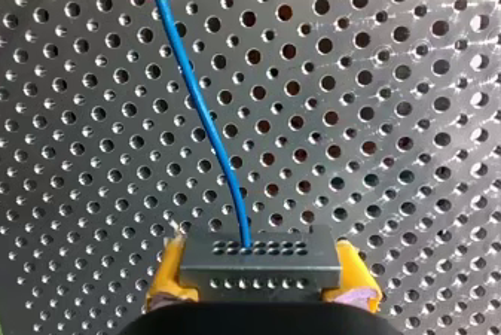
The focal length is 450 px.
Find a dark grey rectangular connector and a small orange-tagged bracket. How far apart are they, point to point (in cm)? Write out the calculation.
Dark grey rectangular connector: at (280, 271), depth ≈ 11.4 cm
Small orange-tagged bracket: at (357, 279), depth ≈ 11.7 cm
Gap across the image ≈ 2.0 cm
Depth gap = 11.7 - 11.4 = 0.3 cm
Total distance = sqrt(gap across the image^2 + depth gap^2) = sqrt(2.0^2 + 0.3^2) = 2.0 cm
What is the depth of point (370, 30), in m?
0.24
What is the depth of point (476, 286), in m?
0.29
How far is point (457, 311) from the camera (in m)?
0.29
